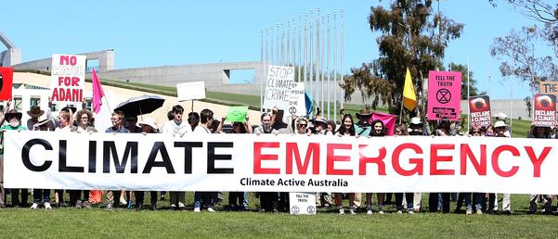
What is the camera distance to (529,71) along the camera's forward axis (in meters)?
71.3

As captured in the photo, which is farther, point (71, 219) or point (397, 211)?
point (397, 211)

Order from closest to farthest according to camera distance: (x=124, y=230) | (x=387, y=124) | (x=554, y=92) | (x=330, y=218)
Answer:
(x=124, y=230) → (x=330, y=218) → (x=387, y=124) → (x=554, y=92)

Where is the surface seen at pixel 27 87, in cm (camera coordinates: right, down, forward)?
(-1800, -229, 6818)

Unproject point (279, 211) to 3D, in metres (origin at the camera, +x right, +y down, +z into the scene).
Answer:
(0.02, 1.62, 16.73)

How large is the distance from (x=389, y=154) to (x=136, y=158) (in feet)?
14.5

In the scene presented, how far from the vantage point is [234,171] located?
1645 cm

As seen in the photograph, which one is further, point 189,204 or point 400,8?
point 400,8

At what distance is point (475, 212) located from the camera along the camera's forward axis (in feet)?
57.0

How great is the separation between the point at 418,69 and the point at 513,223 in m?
47.4

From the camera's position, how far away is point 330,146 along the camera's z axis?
16624 mm

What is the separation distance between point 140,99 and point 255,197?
128 inches

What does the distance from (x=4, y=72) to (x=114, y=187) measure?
8611mm

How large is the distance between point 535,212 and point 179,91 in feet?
25.3

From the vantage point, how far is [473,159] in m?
16.9

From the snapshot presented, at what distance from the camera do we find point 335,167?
16624mm

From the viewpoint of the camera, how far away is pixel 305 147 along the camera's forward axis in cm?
1658

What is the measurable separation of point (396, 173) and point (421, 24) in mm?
46706

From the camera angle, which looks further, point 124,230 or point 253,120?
point 253,120

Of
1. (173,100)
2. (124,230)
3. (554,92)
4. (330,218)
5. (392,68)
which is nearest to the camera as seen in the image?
(124,230)

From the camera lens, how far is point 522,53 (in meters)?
70.5

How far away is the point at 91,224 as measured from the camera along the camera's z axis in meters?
13.4

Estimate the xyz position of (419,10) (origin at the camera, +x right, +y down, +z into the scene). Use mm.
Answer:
(9157, -7126, 62272)
